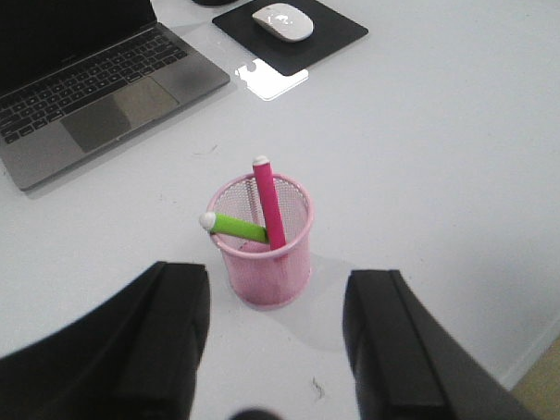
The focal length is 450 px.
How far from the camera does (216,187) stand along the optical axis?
521mm

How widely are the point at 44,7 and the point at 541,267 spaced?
685 millimetres

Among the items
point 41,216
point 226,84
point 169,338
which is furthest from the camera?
point 226,84

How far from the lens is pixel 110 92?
62.4 cm

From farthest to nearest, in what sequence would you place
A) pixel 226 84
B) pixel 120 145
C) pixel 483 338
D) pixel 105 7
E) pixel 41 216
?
pixel 105 7, pixel 226 84, pixel 120 145, pixel 41 216, pixel 483 338

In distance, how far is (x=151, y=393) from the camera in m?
0.077

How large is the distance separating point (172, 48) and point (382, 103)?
32.6cm

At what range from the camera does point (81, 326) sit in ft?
0.276

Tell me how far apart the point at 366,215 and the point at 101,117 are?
0.368 m

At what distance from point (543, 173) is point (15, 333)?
1.838ft

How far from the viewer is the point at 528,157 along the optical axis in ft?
1.677

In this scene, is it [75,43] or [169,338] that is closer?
[169,338]

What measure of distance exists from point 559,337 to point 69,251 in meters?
0.474

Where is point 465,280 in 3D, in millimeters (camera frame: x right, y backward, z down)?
(173, -429, 66)

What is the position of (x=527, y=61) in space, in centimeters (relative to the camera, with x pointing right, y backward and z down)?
(33.4, -61.1, -20.1)

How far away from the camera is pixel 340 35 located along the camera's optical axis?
0.677 metres

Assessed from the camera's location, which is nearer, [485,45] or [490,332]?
[490,332]

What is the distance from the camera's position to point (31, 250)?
490mm

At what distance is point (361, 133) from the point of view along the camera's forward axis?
55.4cm

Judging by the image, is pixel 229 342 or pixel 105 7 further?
pixel 105 7

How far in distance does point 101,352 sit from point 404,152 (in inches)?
19.51

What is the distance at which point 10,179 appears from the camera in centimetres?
55.5

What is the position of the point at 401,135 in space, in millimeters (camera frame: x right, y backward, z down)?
(147, -547, -90)
